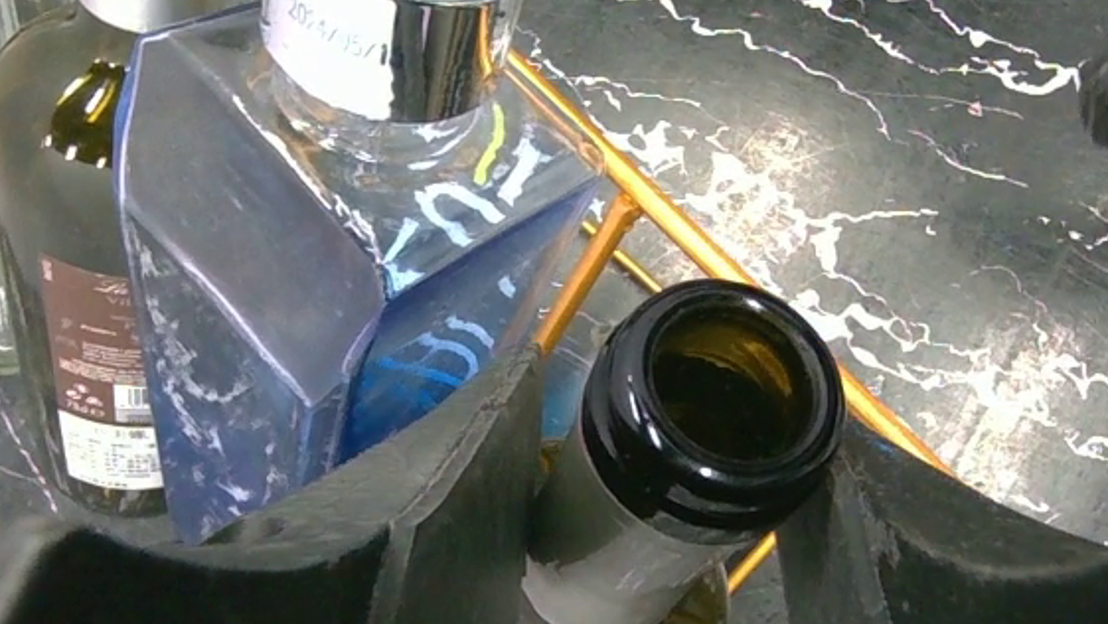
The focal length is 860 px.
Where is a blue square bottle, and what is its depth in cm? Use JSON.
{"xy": [358, 178], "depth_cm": 12.1}
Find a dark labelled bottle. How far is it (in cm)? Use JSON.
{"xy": [696, 451], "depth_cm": 10.0}
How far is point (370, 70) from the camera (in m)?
0.110
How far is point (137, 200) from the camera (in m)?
0.139
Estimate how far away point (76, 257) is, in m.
0.215
